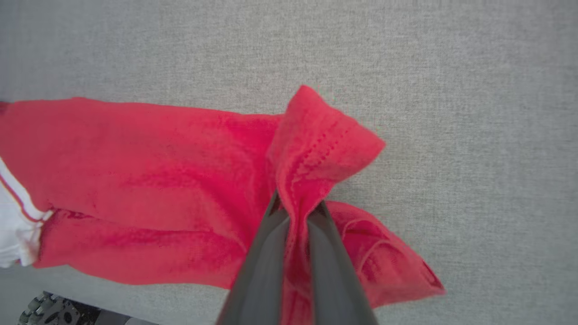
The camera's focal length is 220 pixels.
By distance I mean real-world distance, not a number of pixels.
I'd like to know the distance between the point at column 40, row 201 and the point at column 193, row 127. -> 14.3 cm.
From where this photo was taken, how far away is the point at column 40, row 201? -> 16.7 cm.
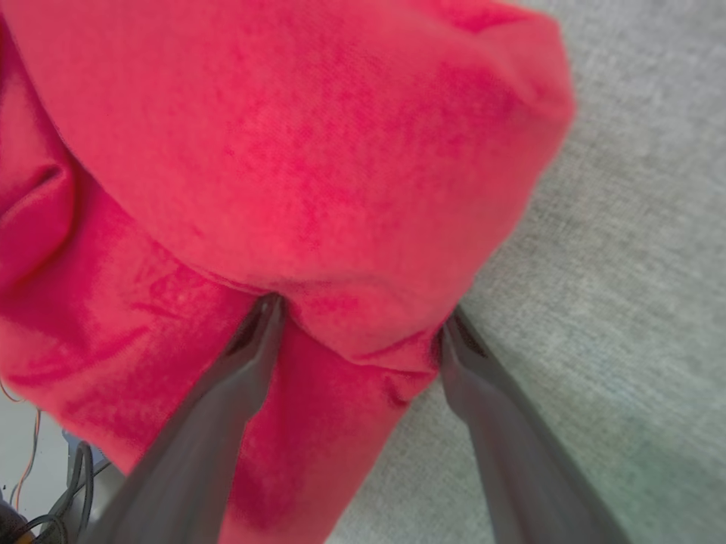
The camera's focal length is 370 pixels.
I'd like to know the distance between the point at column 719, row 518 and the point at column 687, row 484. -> 0.8 cm.
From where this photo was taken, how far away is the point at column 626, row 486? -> 7.3 cm.
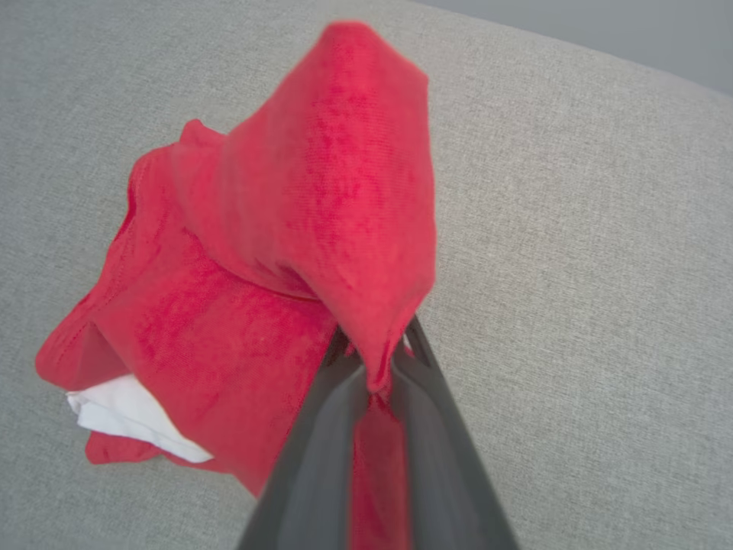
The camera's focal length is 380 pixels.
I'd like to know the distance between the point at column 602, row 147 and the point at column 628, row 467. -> 20.8 cm.
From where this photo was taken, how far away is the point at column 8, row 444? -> 20.3 cm.
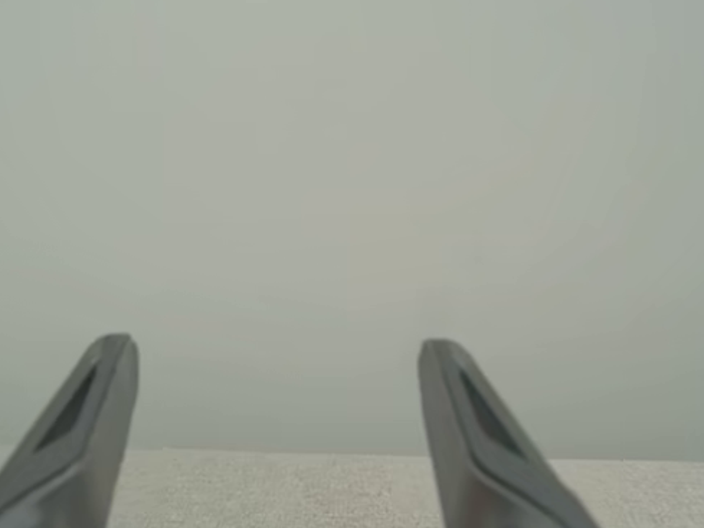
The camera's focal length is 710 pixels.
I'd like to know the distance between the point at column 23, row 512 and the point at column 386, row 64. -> 58.2 cm.
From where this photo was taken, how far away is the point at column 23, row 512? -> 7.1 cm.
